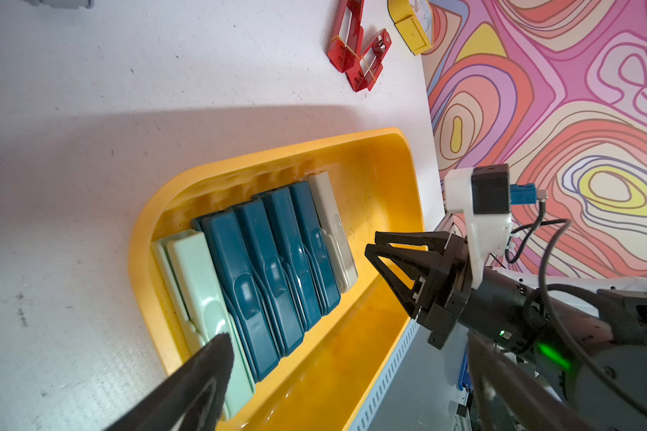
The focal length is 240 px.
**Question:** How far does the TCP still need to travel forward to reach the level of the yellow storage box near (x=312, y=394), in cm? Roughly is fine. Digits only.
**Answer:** 8

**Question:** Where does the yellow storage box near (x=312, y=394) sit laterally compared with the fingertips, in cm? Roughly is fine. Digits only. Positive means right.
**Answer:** -3

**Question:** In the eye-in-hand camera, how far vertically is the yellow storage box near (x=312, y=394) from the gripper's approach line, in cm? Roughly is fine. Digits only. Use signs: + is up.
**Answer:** -18

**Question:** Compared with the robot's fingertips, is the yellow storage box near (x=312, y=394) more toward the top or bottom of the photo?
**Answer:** bottom

